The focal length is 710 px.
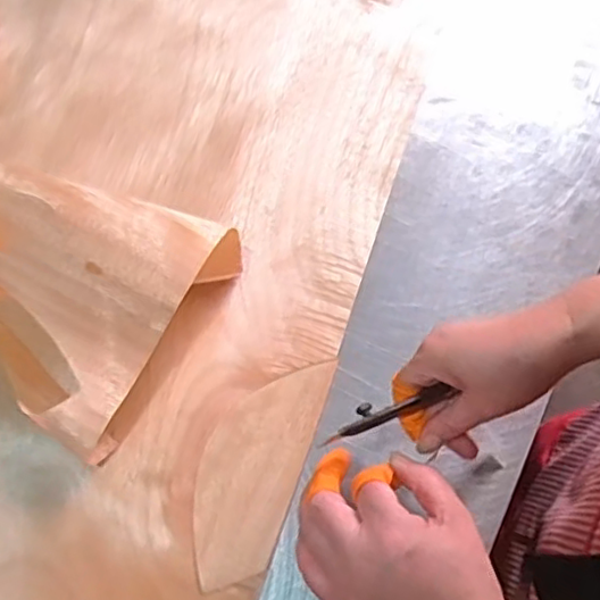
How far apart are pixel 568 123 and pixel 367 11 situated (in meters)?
0.213

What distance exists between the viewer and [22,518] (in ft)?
1.586

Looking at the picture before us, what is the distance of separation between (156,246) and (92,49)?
0.274 metres

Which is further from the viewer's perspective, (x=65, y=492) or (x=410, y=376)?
(x=65, y=492)

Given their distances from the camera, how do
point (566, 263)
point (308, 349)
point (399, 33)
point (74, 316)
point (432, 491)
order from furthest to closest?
1. point (399, 33)
2. point (566, 263)
3. point (308, 349)
4. point (74, 316)
5. point (432, 491)

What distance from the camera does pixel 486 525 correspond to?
1.731 feet

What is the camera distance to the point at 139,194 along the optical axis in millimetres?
584

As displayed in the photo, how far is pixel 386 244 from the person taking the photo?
58.4 centimetres

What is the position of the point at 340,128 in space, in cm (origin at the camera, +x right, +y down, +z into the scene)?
(3.5, -15.0, 62.5)

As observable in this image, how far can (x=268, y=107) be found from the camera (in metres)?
0.625

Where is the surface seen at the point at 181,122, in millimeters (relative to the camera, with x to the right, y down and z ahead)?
(-102, -153, 612)

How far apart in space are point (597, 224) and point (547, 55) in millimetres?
177

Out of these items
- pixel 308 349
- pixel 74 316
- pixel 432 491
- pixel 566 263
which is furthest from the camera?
pixel 566 263

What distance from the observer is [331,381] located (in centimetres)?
53.9

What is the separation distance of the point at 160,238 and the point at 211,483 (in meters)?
0.176

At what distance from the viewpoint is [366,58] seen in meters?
0.655

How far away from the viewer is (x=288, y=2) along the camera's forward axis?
0.674 metres

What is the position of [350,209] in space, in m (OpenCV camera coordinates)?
(0.042, -0.075, 0.592)

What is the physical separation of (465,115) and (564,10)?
0.172m

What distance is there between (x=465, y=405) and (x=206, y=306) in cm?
22.2

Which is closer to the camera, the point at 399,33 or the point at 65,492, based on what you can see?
the point at 65,492

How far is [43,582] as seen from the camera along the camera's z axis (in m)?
0.470

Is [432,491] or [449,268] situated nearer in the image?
[432,491]
